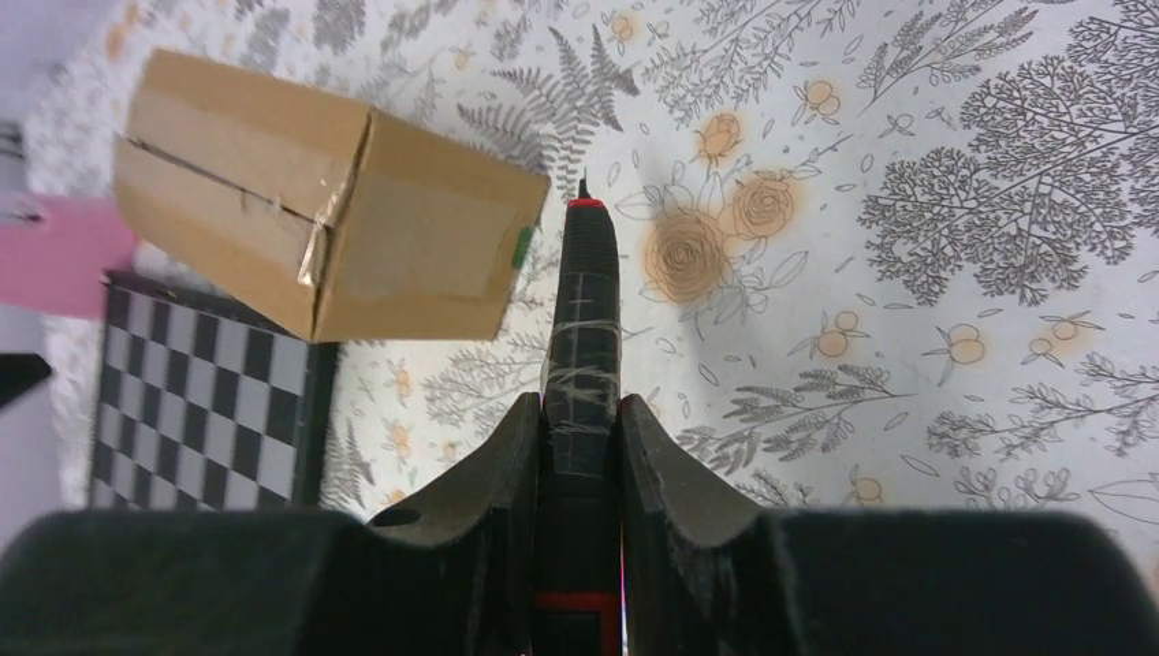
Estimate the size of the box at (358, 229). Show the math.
True span ≈ 21.2 cm
Edges: (116, 142), (511, 284)
Span in the image = √((511 − 116)² + (284 − 142)²) = 420 px
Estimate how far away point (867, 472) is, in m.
0.239
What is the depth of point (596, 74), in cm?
30.6
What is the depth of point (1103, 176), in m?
0.203
